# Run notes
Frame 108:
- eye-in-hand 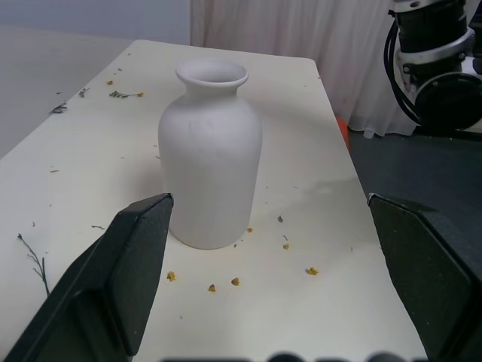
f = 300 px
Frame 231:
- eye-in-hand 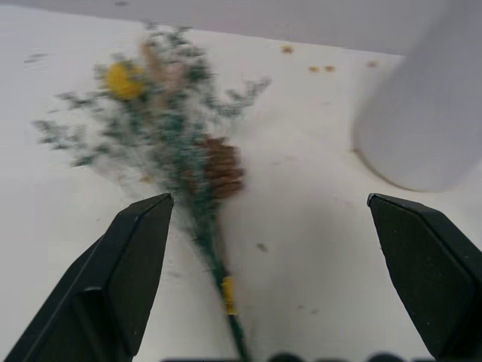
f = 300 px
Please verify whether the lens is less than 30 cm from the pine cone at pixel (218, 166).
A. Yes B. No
A. Yes
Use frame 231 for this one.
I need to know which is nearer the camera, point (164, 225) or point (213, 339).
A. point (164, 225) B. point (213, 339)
A. point (164, 225)
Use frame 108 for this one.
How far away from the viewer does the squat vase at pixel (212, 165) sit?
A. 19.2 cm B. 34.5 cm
A. 19.2 cm
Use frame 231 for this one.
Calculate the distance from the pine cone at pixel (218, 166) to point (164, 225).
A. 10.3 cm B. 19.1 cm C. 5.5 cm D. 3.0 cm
A. 10.3 cm
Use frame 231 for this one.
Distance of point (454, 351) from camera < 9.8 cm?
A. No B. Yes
B. Yes
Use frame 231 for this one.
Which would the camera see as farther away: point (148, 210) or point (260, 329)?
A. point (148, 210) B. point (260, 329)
B. point (260, 329)
